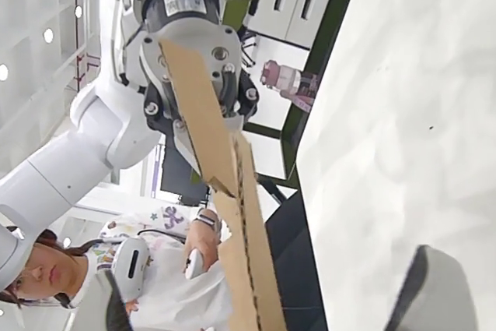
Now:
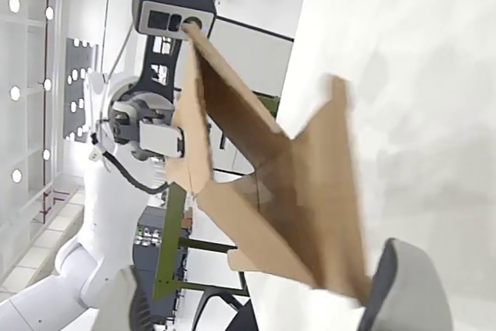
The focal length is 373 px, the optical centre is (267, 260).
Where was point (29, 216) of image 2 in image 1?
[63, 83]
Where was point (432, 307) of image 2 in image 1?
moved
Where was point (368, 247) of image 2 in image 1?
out of view
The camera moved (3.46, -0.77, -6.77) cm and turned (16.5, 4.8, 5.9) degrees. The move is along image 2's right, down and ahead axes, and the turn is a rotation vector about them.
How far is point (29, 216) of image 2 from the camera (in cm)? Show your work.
In image 1: (63, 83)
Lens distortion: too large to triangulate
Depth ≈ 638.6 cm
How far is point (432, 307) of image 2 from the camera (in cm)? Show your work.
In image 1: it moved, so can't triangulate
Depth ≈ 9.1 cm
